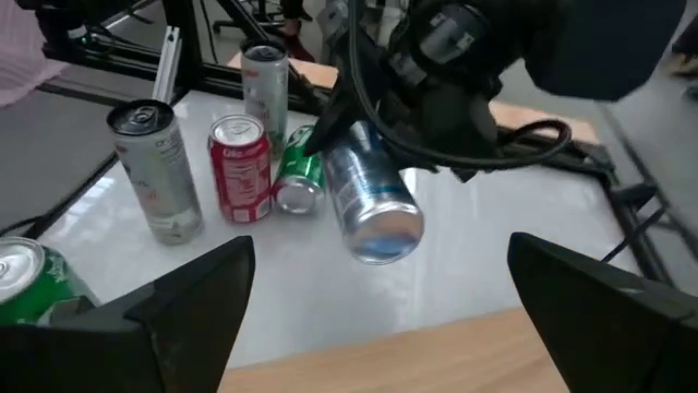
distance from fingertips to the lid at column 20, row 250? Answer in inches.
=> 11.6 inches
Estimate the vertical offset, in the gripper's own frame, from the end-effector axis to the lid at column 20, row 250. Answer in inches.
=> down 2.9 inches
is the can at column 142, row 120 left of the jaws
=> yes
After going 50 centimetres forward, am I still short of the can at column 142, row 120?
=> no
